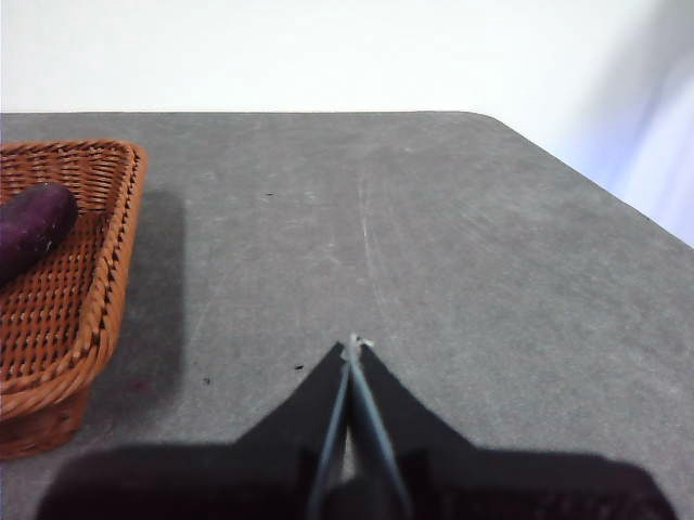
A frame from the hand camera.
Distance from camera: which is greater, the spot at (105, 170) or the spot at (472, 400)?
That's the spot at (105, 170).
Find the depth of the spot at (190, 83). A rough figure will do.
Roughly 677 mm from the viewpoint.
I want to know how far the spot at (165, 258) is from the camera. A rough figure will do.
I'd estimate 391 mm.
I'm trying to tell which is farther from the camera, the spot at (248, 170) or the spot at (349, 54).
It would be the spot at (349, 54).
